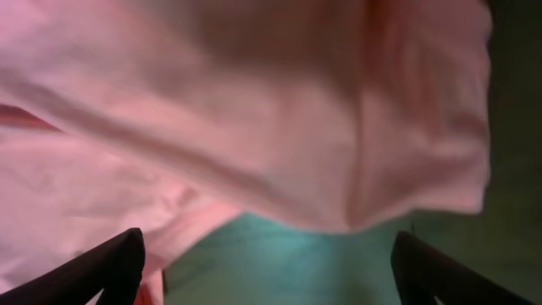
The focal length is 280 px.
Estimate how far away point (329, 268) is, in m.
0.191
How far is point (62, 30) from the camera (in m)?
0.146
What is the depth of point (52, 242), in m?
0.202
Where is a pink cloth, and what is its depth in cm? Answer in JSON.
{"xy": [300, 105], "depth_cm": 14.6}
